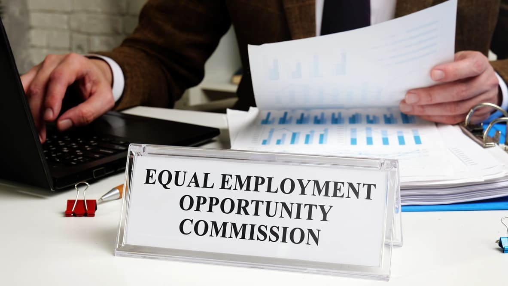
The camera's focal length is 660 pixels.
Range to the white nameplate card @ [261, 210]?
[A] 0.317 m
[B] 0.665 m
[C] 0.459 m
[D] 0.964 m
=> C
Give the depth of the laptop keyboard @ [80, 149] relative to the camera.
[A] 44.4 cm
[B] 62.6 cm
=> B
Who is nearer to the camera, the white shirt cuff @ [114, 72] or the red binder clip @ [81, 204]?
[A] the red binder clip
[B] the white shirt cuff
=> A
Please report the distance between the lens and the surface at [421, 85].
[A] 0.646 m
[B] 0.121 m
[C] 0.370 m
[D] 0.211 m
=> A
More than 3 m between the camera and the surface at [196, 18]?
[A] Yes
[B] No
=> B
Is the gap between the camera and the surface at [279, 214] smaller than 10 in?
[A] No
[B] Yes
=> A
